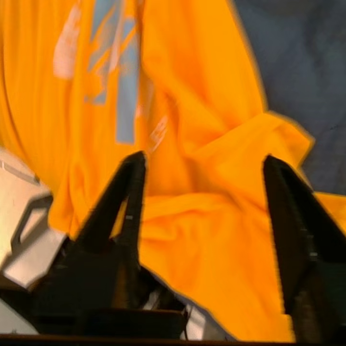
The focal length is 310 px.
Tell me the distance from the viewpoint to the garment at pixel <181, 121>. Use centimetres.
24.0
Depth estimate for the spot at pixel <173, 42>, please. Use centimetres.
23.8
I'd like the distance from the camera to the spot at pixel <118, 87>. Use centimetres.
25.7
